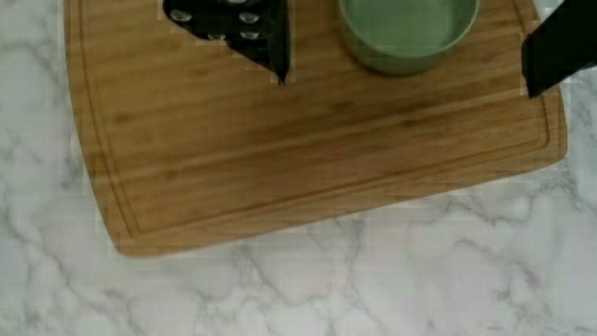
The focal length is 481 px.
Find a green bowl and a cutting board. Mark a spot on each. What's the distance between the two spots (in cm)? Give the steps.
Green bowl: at (406, 26), depth ≈ 44.1 cm
Cutting board: at (315, 152), depth ≈ 42.0 cm
Difference in the image plane ≈ 14.4 cm
Depth difference = 44.1 - 42.0 = 2.1 cm
Distance = sqrt(difference in the image plane^2 + depth difference^2) = sqrt(14.4^2 + 2.1^2) = 14.6 cm
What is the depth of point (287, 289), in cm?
41.6
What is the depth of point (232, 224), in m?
0.41
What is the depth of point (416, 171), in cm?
42.3
